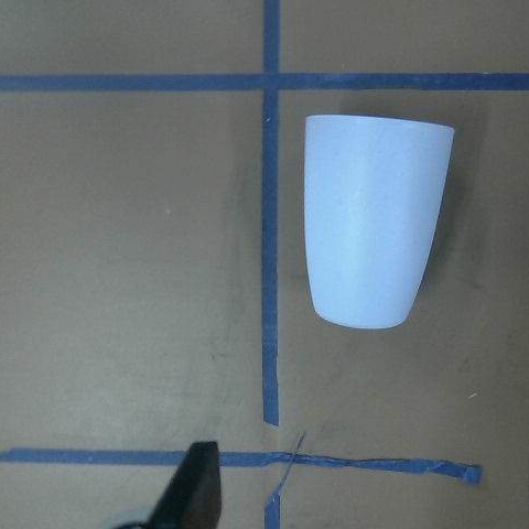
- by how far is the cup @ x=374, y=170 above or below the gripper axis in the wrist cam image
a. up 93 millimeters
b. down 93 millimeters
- a.
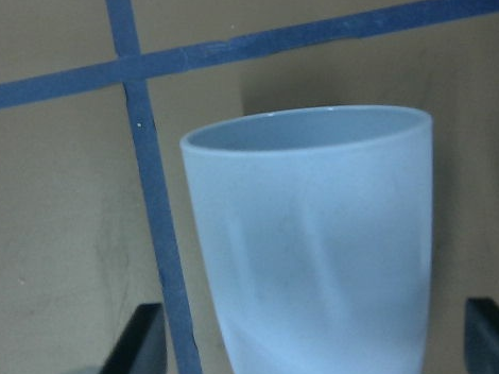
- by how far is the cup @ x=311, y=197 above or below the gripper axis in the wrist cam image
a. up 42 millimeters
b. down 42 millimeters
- a.
